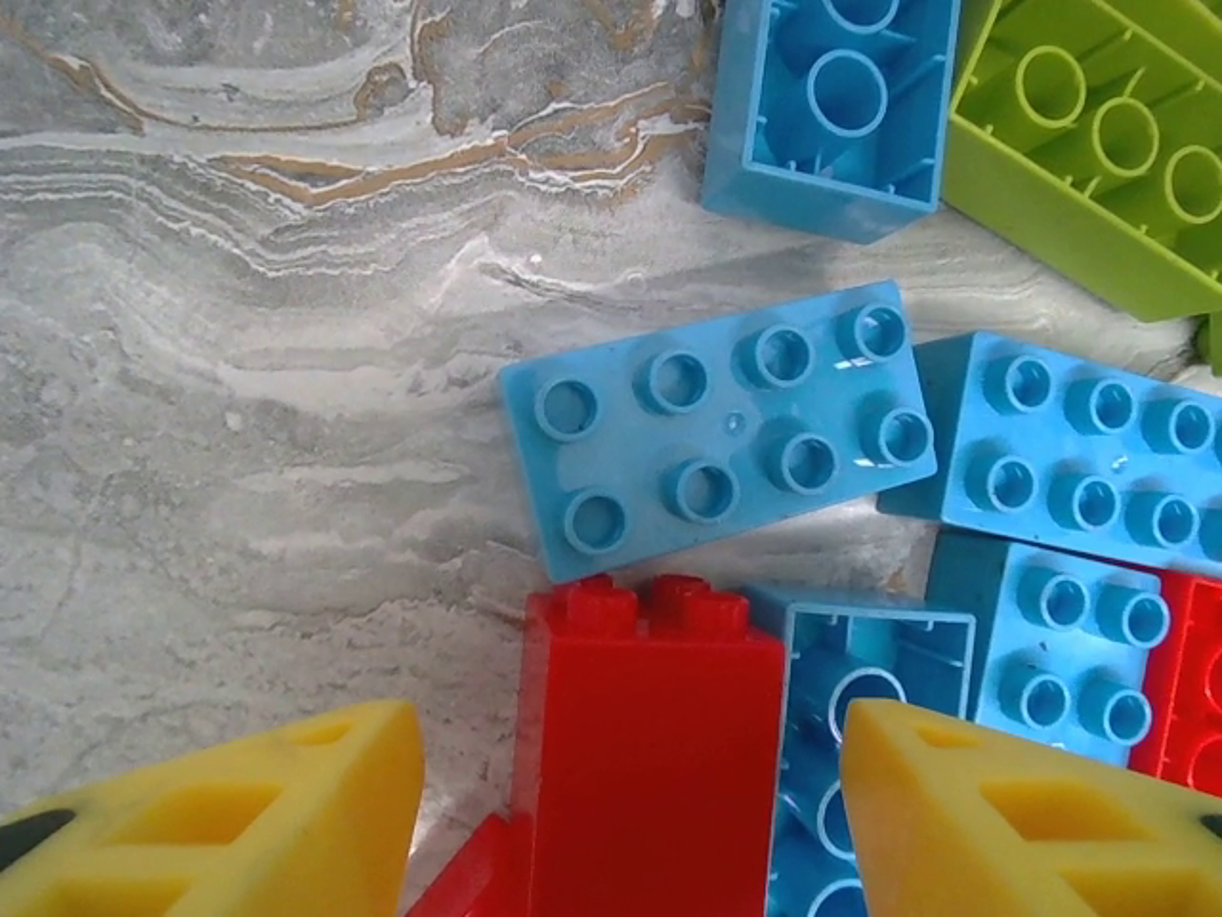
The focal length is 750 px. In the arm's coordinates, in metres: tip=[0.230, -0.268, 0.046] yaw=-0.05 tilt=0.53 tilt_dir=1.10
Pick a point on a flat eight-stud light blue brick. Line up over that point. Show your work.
Flat eight-stud light blue brick: at (722, 423)
Spot straight below the gripper: (629, 739)
Gap right in the image ~ 0.017 m
Gap up in the image ~ 0.042 m
Image right, in the arm's axes = (cos(yaw), sin(yaw)) = (cos(-0.05), sin(-0.05)) = (0.999, -0.050)
Image up, in the arm's axes = (-sin(yaw), cos(yaw)) = (0.050, 0.999)
Move = gap right * image right + gap up * image up = 0.017 * (0.999, -0.050) + 0.042 * (0.050, 0.999) = (0.019, 0.041) m
Goal = tip + move = (0.230, -0.268) + (0.019, 0.041) = (0.249, -0.227) m
Length of the move = sqrt(0.019**2 + 0.041**2) = 0.045 m
Lined up before moving (within 0.02 m)? 0.045 >= 0.02, so no
